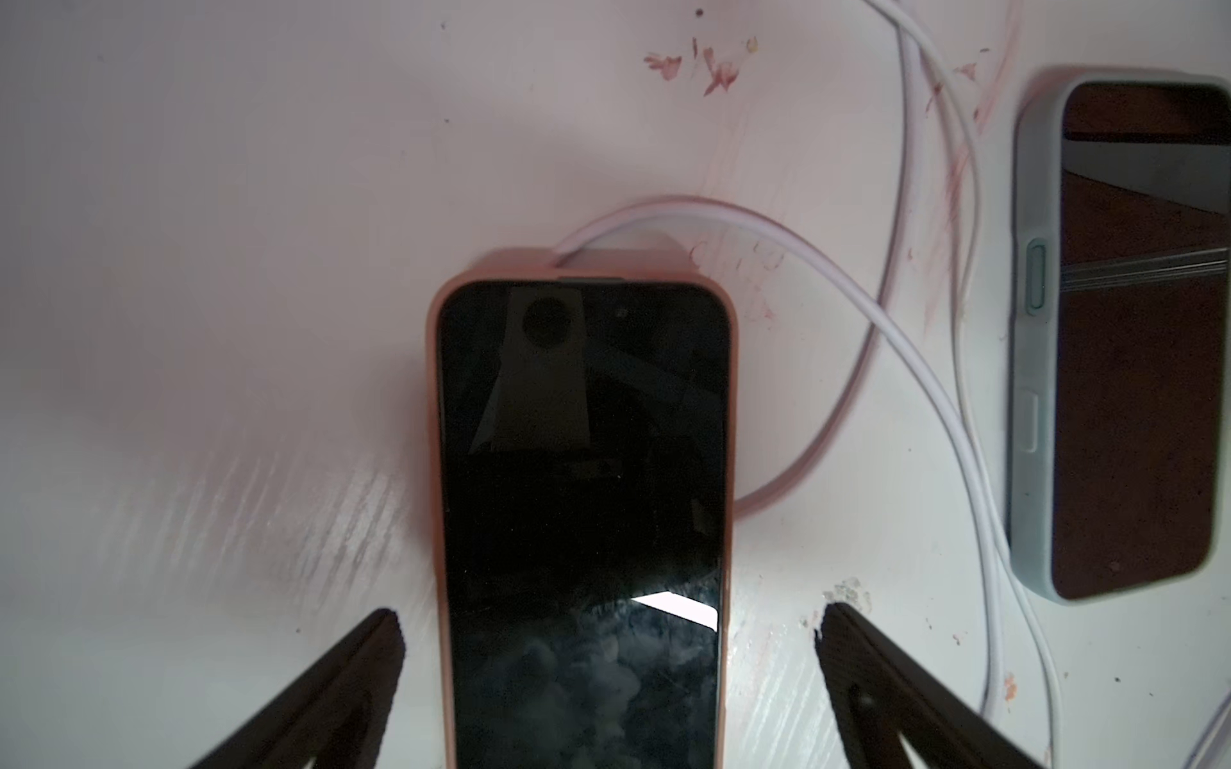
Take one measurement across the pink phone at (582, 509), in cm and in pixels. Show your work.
Physical size ≈ 7.8 cm
Endpoints: (431, 509), (731, 509)
Apparent size = 731 - 431 = 300 px
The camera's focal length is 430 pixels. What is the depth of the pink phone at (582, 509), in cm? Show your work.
Depth = focal length · physical size / apparent size = 430 · 7.8 / 300 = 11.2 cm
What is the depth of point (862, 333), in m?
0.131
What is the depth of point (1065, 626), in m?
0.155
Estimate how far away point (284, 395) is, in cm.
10.6
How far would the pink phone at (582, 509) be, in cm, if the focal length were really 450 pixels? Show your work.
Depth = focal length · physical size / apparent size = 450 · 7.8 / 300 = 11.7 cm
